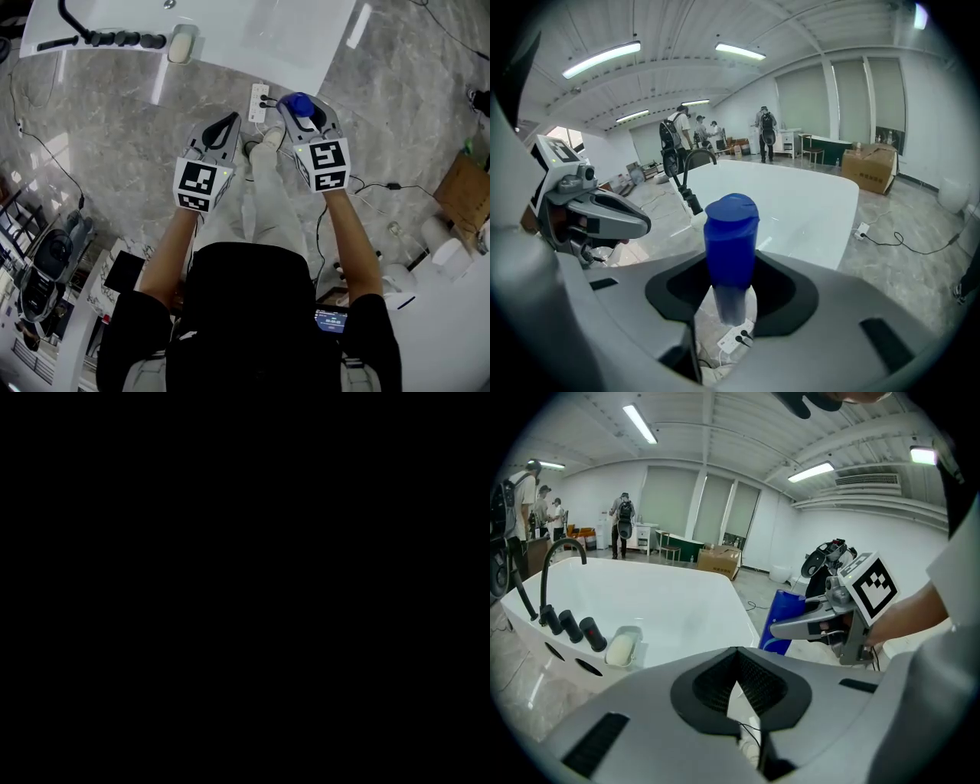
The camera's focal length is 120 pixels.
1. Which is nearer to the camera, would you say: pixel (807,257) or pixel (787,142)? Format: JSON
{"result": "pixel (807,257)"}
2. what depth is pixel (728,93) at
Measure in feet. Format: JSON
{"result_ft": 12.8}
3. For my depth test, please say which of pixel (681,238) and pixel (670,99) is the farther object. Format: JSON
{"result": "pixel (670,99)"}
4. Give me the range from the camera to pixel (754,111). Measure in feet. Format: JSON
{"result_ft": 12.6}
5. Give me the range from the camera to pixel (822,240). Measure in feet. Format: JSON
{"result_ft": 1.8}
